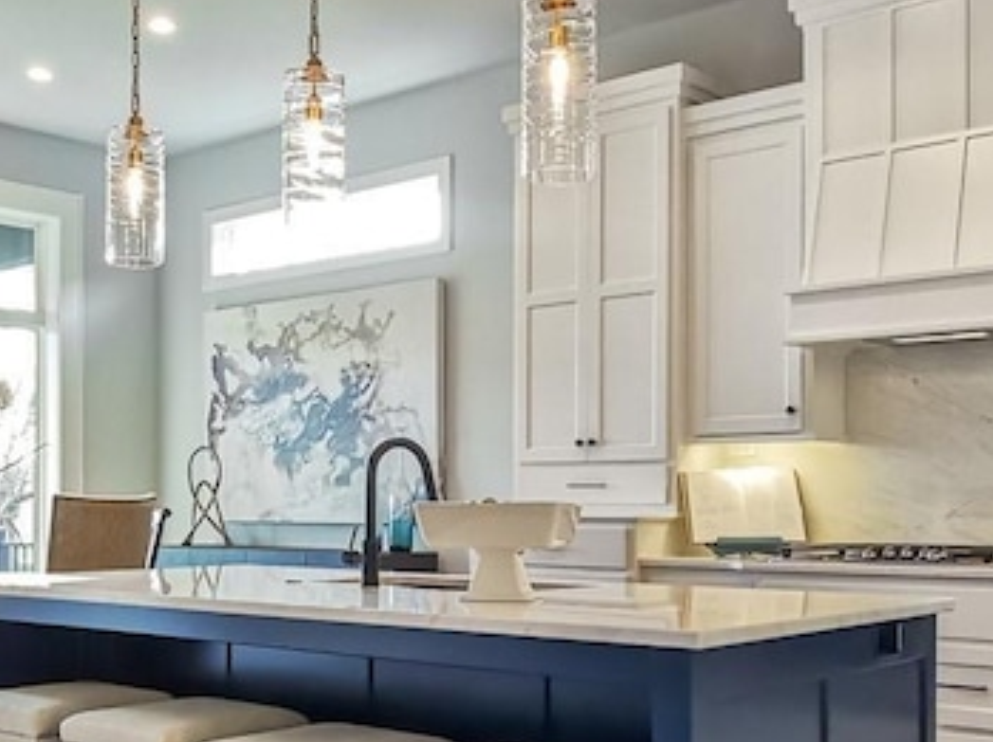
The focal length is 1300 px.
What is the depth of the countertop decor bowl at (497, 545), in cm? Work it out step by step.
Edge pixels: (417, 522), (579, 522)
Real span ≈ 32.9 cm
Apparent span = 579 − 417 = 162 px
Distance from the camera = focal length × real span / apparent span = 1300 × 32.9 / 162 = 264.0 cm
